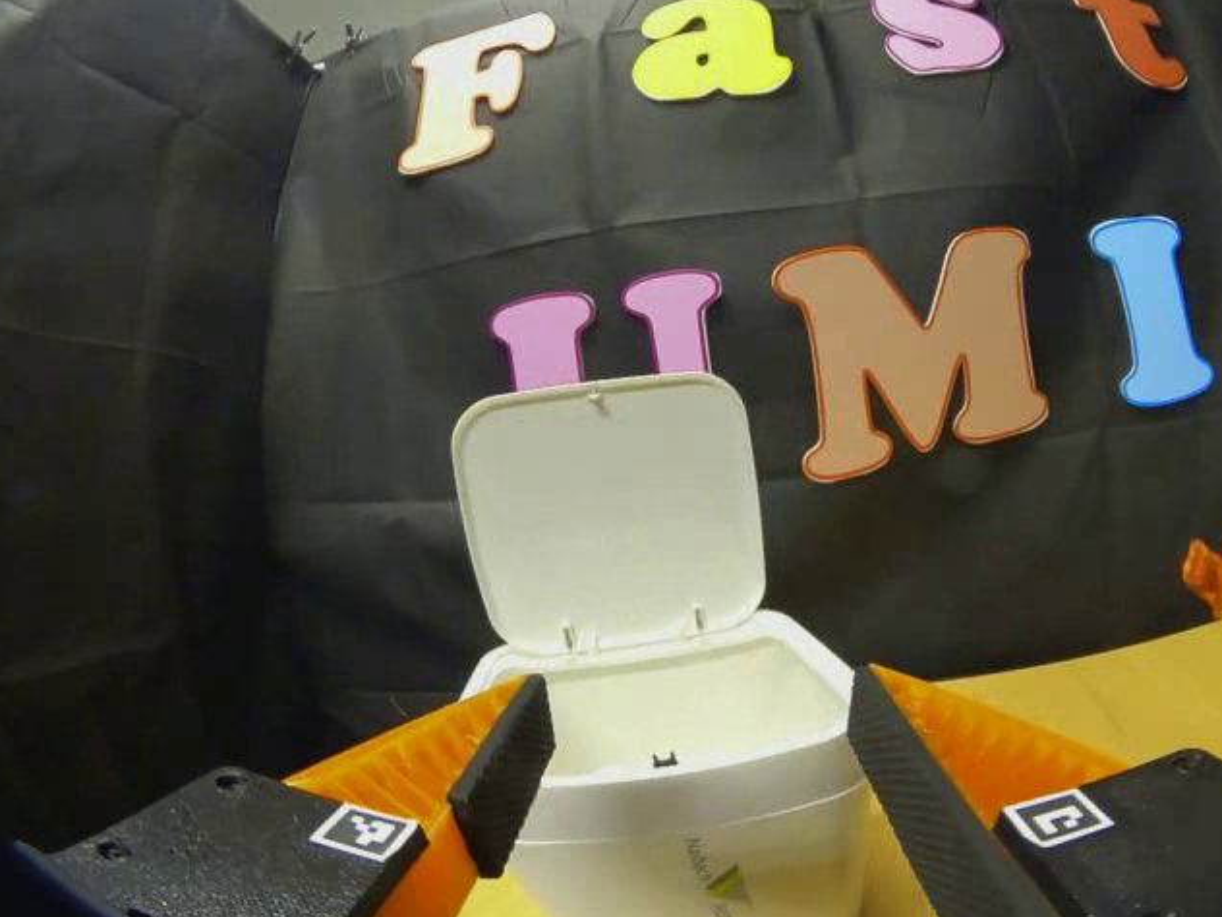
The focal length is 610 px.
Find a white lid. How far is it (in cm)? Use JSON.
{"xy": [604, 465], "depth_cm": 36.9}
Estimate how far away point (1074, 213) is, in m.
0.644
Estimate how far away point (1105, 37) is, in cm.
61.3
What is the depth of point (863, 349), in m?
0.699
